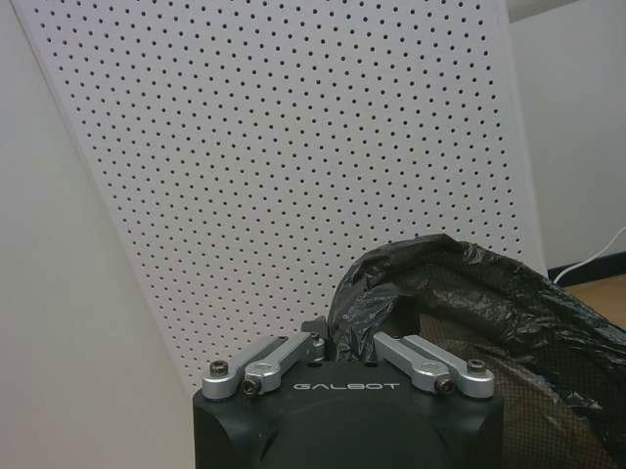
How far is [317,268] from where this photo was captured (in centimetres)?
51.1

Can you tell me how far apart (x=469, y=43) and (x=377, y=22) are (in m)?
0.116

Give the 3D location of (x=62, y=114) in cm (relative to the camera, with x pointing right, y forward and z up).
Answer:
(-31.6, 48.4, 15.9)

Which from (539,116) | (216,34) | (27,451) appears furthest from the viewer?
(539,116)

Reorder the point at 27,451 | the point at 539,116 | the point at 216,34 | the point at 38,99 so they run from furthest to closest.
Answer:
the point at 539,116 > the point at 27,451 > the point at 38,99 > the point at 216,34

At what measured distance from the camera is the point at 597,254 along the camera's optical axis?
102.6cm

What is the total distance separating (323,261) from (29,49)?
1.457ft

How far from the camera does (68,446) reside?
1.876 ft

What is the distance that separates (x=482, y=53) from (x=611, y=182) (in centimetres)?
77.0

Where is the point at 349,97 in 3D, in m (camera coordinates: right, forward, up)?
(0.044, 0.460, 0.171)

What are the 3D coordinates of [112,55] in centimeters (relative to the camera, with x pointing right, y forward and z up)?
(-23.4, 45.0, 21.8)

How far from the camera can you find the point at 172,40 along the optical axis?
441 mm

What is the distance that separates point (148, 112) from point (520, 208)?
479 millimetres

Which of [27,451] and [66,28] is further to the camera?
[27,451]

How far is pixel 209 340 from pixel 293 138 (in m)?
0.306

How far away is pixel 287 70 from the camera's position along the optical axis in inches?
17.79

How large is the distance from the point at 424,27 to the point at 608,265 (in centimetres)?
94.5

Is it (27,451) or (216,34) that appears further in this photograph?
(27,451)

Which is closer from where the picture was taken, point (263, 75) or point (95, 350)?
point (263, 75)

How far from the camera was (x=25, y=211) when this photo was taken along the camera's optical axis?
0.513 meters

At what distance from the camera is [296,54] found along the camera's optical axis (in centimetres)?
44.8

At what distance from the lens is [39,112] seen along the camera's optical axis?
0.496 m

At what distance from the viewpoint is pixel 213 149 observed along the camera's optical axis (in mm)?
475
